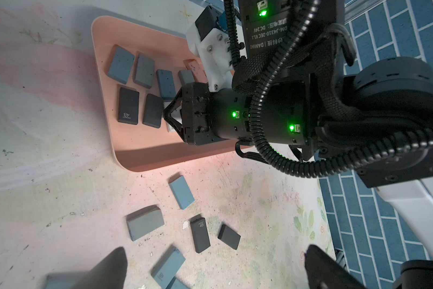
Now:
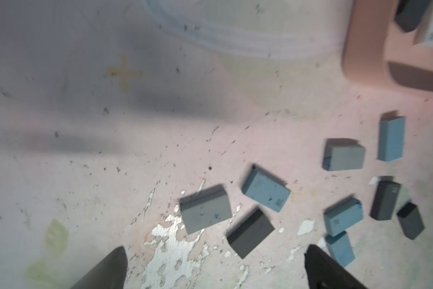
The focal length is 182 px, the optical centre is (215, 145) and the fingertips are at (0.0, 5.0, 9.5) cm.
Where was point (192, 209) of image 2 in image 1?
out of view
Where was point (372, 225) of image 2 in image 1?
[203, 256]
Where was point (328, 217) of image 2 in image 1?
[153, 276]
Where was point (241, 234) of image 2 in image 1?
out of view
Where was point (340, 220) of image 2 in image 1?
[164, 273]
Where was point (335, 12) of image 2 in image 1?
[92, 131]
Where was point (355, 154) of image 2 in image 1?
[153, 216]
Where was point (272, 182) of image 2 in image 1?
[71, 283]
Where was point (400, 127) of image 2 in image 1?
[183, 183]
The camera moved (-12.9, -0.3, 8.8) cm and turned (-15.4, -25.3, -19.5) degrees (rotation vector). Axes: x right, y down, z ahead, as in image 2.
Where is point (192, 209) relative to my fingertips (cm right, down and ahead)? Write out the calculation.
In image 1: out of view, so can't triangulate
Depth: about 15.6 cm
Right of the camera: about -2.0 cm
Down from the camera: about 5.1 cm
Offset = (right, down, depth) - fingertips = (-2.0, 5.1, 15.6) - (0.0, 5.0, 9.5) = (-2.0, 0.1, 6.1) cm
Would the fingertips close on that exact spot? no
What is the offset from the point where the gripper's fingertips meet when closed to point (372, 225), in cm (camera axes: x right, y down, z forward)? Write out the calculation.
In image 1: (203, 256)
Lens distortion: small
Without the rotation = (203, 256) rotated by (15.4, 25.3, 19.5) degrees = (255, 203)
Shift in x = 255 - 372 = -117 px
Pixels from centre = 255 - 215 = 40 px
Depth = (focal length * move right - pixels from centre * move ahead) / shift = (182 * (-12.9) - 40 * 8.8) / (-117) = (-2347.8 - 352) / (-117) = -2699.8 / (-117) = 23.1 cm
Right of the camera: about 20.1 cm
Down from the camera: about 9.5 cm
Offset = (right, down, depth) - fingertips = (20.1, 9.5, 23.1) - (0.0, 5.0, 9.5) = (20.1, 4.5, 13.6) cm
Would the fingertips close on that exact spot? no
